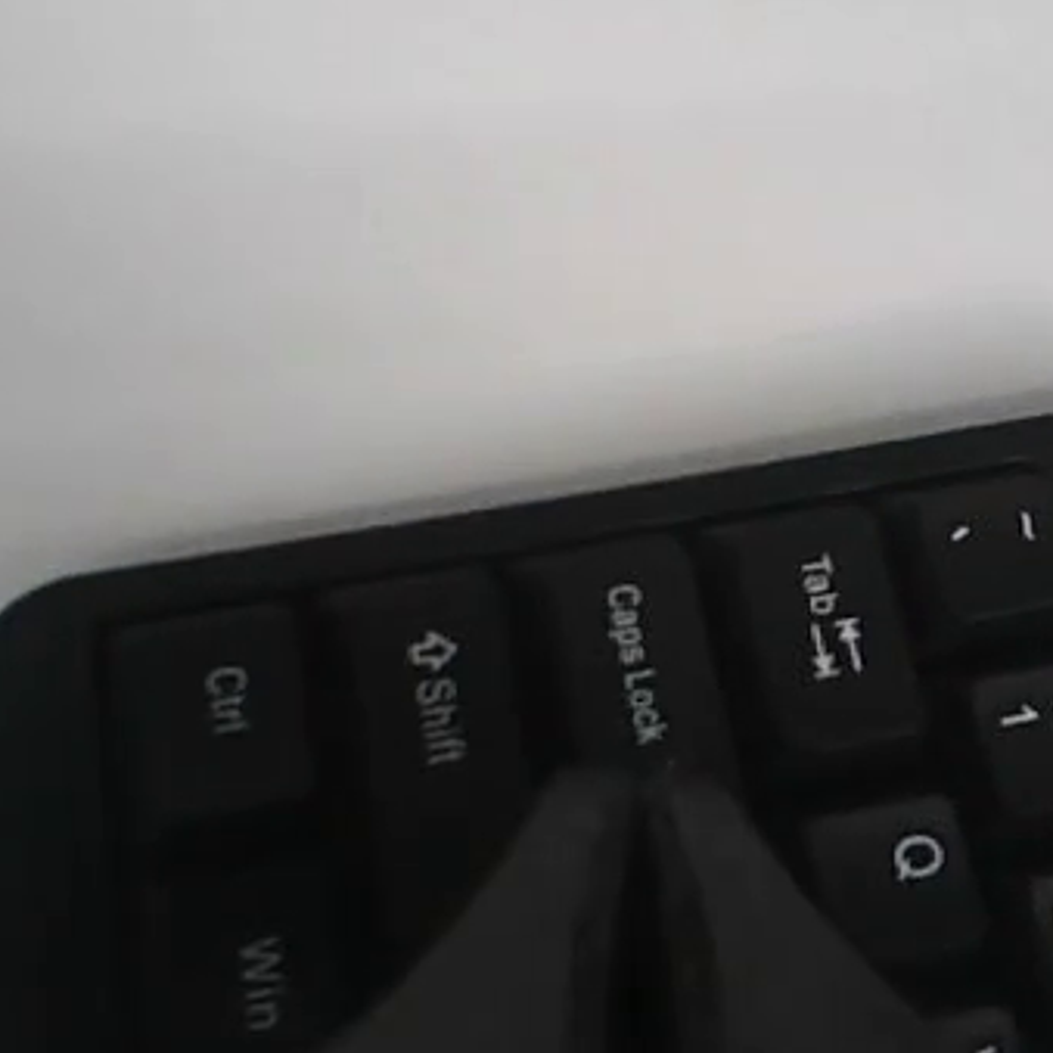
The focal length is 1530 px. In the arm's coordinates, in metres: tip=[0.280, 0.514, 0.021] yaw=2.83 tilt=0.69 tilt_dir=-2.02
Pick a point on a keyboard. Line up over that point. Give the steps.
Keyboard: at (1042, 684)
Where the gripper would land: (580, 978)
Error right in the picture ≈ 0.041 m
Error up in the picture ≈ 0.027 m
Picture right, in the arm's axes = (cos(yaw), sin(yaw)) = (cos(2.83), sin(2.83)) = (-0.952, 0.307)
Picture up, in the arm's axes = (-sin(yaw), cos(yaw)) = (-0.307, -0.952)
Move = error right × picture right + error up × picture up = 0.041 × (-0.952, 0.307) + 0.027 × (-0.307, -0.952) = (-0.047, -0.013) m
Goal = tip + move = (0.280, 0.514) + (-0.047, -0.013) = (0.233, 0.501) m
Length of the move = √((-0.047)² + (-0.013)²) = 0.049 m
Lined up before moving (within 0.02 m)? 0.049 ≥ 0.02, so no
